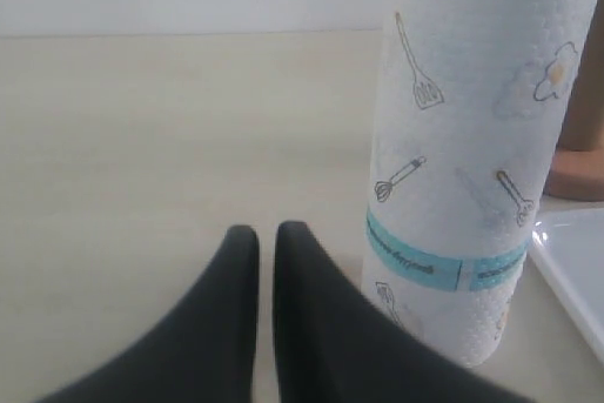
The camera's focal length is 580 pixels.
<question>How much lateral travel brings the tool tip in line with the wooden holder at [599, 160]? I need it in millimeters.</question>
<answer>The lateral move that lines the hand up with the wooden holder is 240 millimeters to the right.</answer>
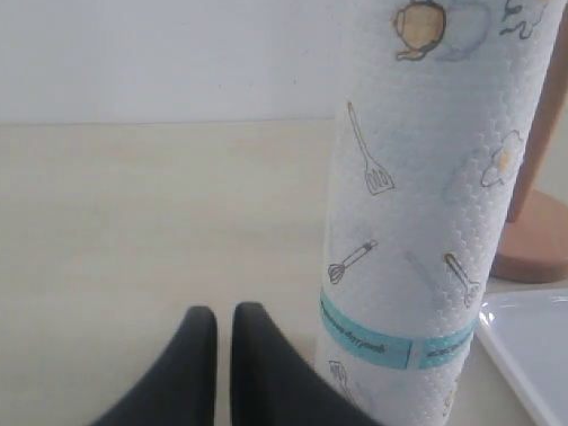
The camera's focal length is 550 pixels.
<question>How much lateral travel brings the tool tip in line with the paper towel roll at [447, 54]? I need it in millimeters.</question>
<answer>The lateral move that lines the hand up with the paper towel roll is 75 millimeters to the right.</answer>
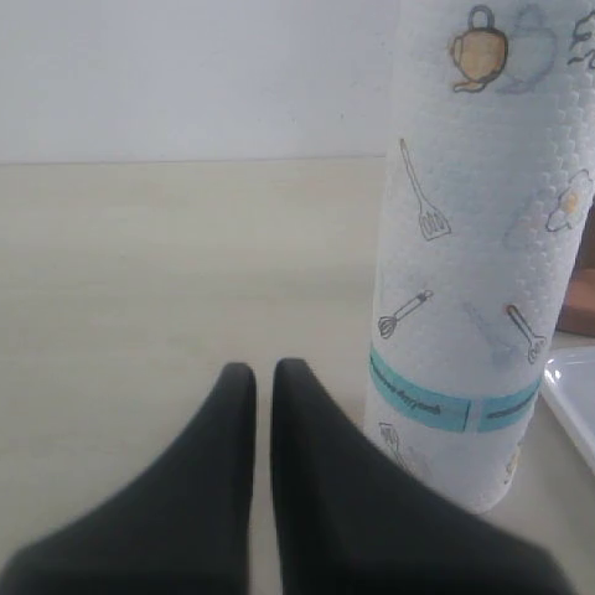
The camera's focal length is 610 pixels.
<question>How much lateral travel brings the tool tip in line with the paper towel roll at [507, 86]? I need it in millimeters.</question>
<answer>The lateral move that lines the hand up with the paper towel roll is 74 millimeters to the right.</answer>
